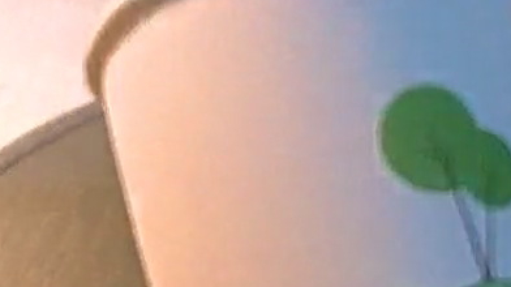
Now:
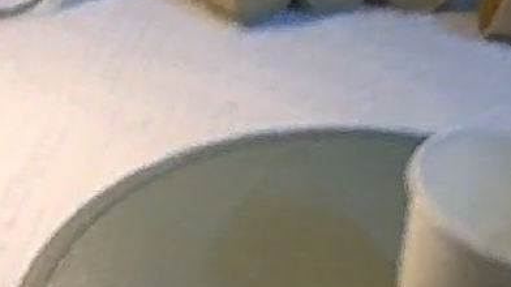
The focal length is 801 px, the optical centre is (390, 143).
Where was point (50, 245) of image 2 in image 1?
out of view
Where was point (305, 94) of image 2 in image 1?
hidden
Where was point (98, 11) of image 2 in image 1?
out of view
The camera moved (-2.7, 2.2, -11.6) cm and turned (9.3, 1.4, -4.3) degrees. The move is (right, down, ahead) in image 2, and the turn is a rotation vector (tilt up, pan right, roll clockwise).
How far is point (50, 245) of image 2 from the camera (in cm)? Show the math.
In image 1: out of view, so can't triangulate
Estimated depth ≈ 28.7 cm
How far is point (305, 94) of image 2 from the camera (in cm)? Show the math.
In image 1: hidden, so can't triangulate
Estimated depth ≈ 43.6 cm
